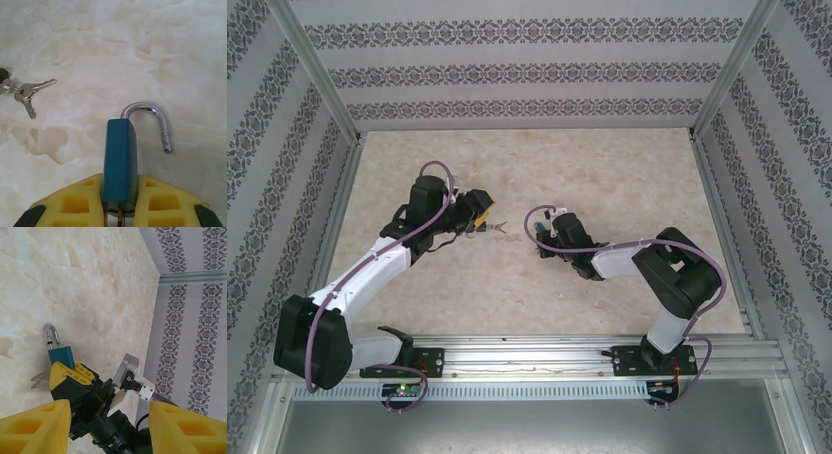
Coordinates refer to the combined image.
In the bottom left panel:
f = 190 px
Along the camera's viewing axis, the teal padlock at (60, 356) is 277 mm out.
